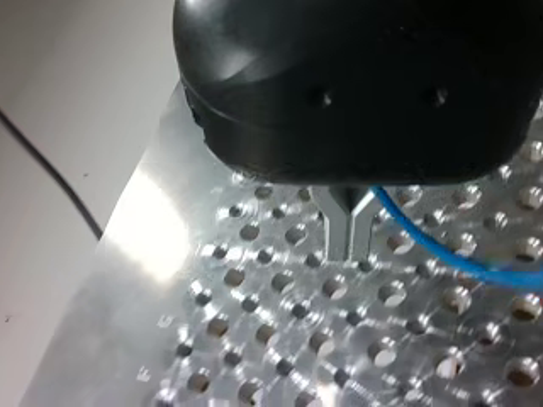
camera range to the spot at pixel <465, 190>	7 inches
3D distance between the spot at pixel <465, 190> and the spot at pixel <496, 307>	2 inches
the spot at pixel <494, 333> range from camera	6 inches
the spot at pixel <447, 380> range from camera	6 inches
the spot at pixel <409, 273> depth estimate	7 inches
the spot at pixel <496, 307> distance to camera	6 inches
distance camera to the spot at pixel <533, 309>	6 inches
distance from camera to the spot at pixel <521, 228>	6 inches
